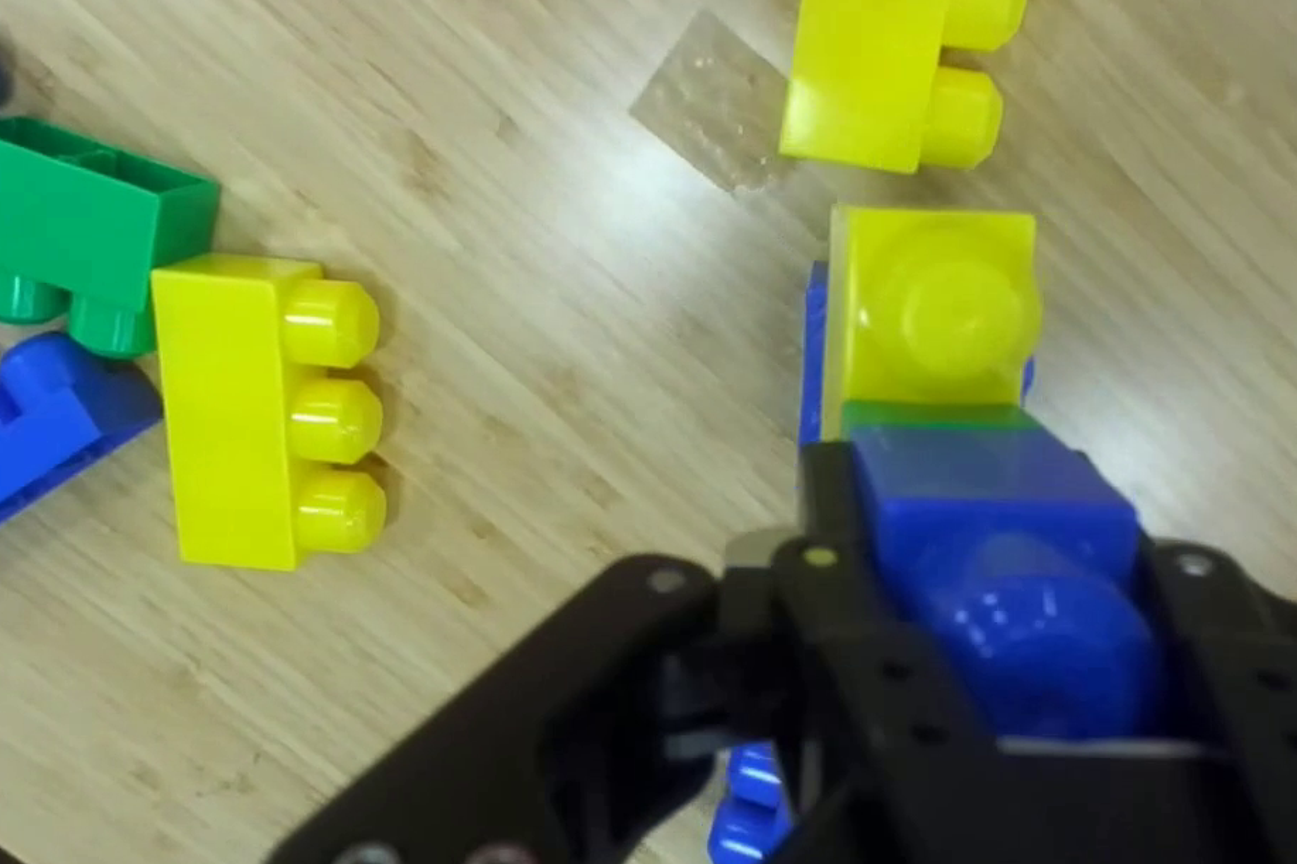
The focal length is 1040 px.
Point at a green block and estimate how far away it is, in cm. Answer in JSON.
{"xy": [70, 217], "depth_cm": 29.5}
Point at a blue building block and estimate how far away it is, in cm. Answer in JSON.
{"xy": [26, 424], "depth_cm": 31.5}
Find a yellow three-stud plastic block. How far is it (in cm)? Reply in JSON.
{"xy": [258, 323], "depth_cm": 30.1}
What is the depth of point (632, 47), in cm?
30.2
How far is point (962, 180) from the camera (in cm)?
30.8
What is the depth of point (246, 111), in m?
0.314
